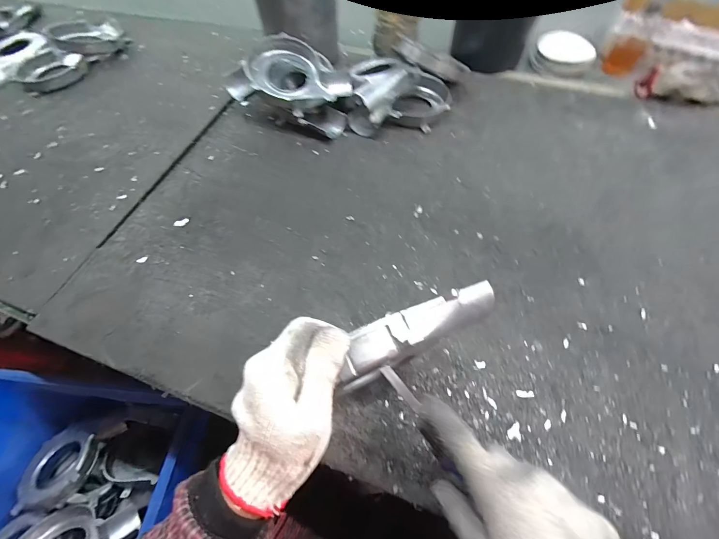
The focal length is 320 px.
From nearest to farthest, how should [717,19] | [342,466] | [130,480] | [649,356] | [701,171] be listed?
1. [342,466]
2. [649,356]
3. [701,171]
4. [130,480]
5. [717,19]

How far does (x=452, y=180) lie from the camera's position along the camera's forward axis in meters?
0.55

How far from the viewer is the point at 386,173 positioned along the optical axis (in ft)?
1.84

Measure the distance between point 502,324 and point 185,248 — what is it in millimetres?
470

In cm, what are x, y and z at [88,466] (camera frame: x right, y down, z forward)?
(-51.6, 37.5, 60.6)

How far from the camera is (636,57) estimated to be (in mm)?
670

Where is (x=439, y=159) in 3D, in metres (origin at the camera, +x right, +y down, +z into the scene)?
(0.143, -0.197, 0.573)

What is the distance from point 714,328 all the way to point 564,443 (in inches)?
10.29

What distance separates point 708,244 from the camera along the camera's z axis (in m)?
0.47

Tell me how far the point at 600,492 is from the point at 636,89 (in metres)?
0.75

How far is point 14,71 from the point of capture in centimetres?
75.8

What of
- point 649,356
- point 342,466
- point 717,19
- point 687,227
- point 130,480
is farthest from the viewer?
point 717,19

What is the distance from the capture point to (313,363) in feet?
0.75

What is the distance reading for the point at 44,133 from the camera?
0.66 m

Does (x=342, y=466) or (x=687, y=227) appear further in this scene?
(x=687, y=227)

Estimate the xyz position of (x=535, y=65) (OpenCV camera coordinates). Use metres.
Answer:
(0.404, -0.467, 0.729)

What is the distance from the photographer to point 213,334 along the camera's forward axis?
1.358ft

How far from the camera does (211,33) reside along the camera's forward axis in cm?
83.7

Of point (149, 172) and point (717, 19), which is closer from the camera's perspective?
point (149, 172)

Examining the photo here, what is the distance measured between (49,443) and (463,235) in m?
0.89

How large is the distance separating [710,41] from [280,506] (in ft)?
3.51

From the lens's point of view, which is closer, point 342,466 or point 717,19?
point 342,466

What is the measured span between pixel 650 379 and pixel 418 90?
64.0cm
